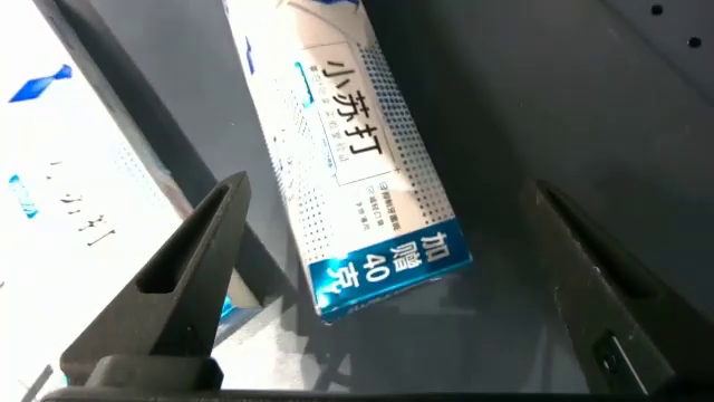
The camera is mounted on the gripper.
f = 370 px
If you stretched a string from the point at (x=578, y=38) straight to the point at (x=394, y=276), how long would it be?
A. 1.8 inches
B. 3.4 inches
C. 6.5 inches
C
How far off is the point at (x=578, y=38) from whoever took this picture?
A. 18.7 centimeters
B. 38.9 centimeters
A
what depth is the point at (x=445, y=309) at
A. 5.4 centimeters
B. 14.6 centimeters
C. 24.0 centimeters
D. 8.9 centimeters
B
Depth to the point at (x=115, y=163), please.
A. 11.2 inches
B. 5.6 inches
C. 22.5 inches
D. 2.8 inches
B
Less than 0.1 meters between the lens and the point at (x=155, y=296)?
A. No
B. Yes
B
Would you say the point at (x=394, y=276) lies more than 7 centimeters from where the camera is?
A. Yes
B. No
A
